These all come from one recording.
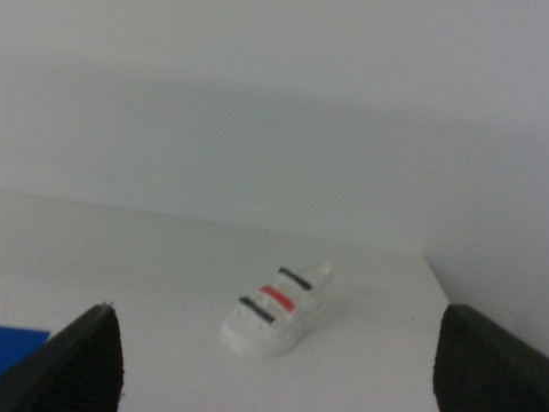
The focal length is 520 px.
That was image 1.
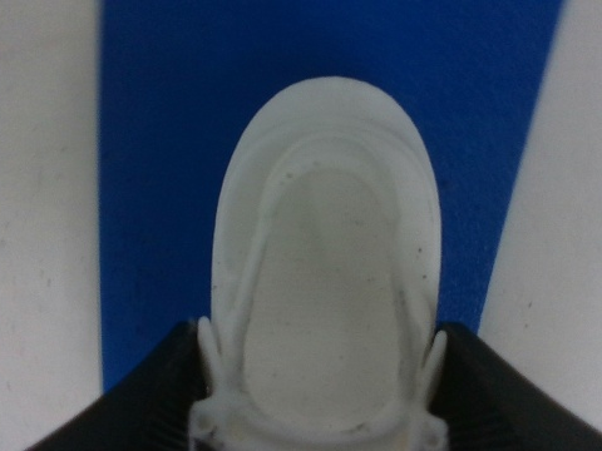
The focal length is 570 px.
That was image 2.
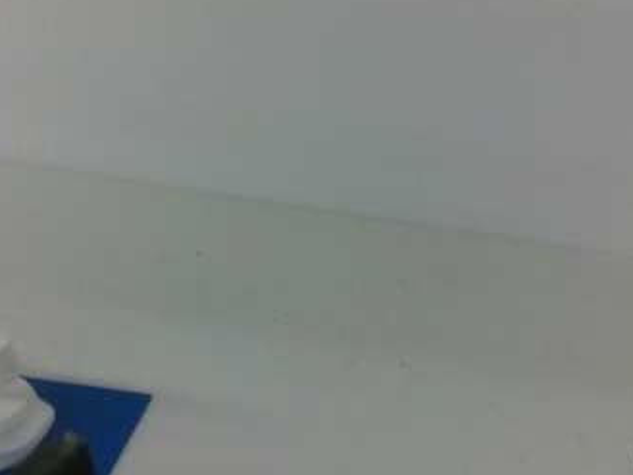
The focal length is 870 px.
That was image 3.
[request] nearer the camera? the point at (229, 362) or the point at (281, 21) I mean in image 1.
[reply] The point at (229, 362).
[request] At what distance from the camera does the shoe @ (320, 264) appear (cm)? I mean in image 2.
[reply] 13.9cm.
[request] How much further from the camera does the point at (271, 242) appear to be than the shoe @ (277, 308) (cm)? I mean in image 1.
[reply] 19.5cm.
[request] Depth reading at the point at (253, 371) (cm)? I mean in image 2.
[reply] 13.6cm.
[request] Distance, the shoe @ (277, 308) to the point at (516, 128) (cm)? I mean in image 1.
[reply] 37.7cm.
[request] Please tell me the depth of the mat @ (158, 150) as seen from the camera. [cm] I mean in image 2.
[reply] 13.9cm.
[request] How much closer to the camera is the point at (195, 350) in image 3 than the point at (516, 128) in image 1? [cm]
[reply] 15.4cm.
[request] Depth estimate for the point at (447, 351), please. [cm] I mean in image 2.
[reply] 10.8cm.
